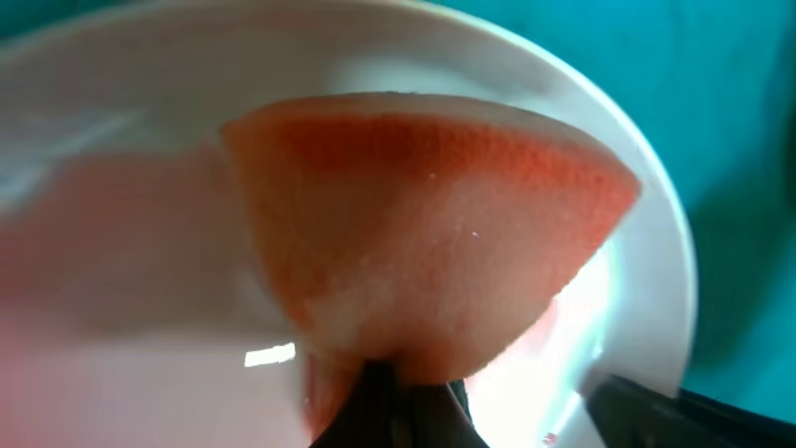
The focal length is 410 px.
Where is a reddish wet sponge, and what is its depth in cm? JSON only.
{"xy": [438, 203], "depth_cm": 8.7}
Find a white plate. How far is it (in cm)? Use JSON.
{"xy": [131, 80], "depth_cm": 7.4}
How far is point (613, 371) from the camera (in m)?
0.127
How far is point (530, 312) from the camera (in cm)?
10.5
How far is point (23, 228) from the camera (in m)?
0.077
